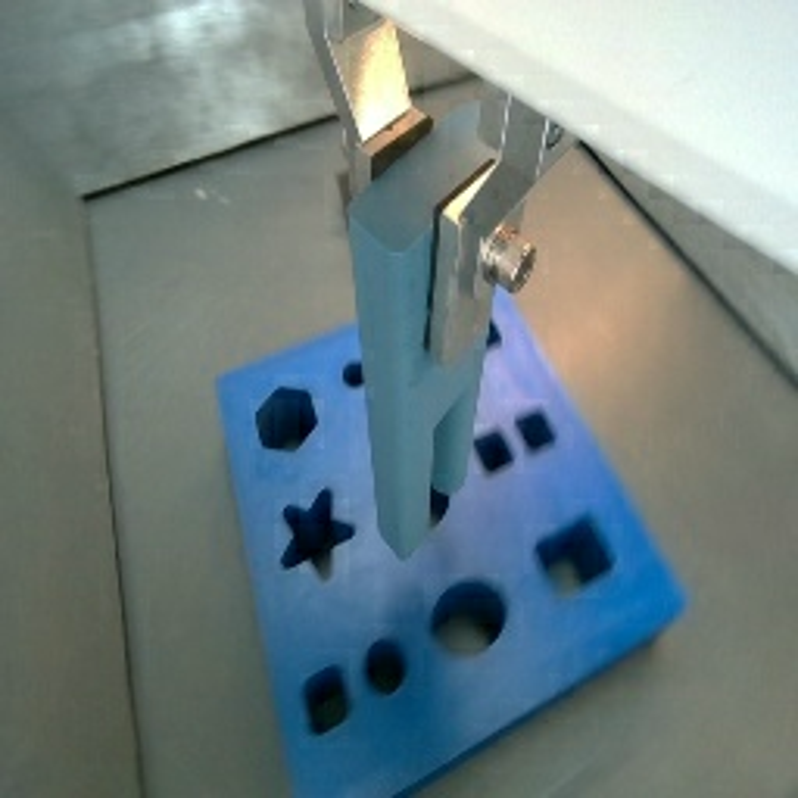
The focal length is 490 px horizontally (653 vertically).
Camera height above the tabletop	32.2 centimetres
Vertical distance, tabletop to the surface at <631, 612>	5.0 centimetres
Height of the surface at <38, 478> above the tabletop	4.3 centimetres
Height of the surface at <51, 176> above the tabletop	2.8 centimetres
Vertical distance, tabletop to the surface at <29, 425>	4.6 centimetres
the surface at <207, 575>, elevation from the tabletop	0.0 centimetres
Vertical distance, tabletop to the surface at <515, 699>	5.0 centimetres
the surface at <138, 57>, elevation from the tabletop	7.2 centimetres
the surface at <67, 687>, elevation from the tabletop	3.5 centimetres
